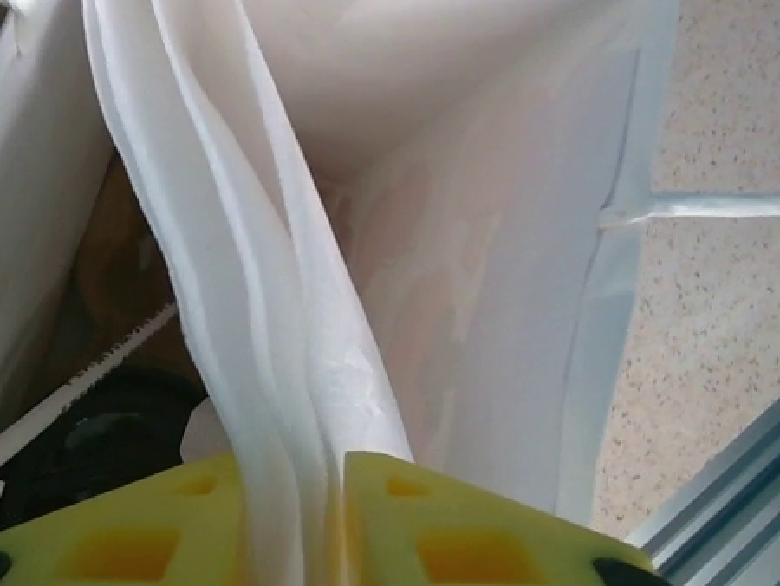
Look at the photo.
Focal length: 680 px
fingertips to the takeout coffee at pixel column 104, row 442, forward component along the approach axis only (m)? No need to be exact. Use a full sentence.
The approach depth from the fingertips to the takeout coffee at pixel column 104, row 442 is about 0.09 meters.

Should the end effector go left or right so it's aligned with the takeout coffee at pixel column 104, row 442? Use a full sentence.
For alignment with the takeout coffee at pixel column 104, row 442, the direction of travel is left.

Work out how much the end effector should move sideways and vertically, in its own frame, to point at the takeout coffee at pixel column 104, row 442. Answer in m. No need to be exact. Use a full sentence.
Aligning the claw with the takeout coffee at pixel column 104, row 442 in the tool frame takes 0.06 meters to the left and 0.08 meters down.

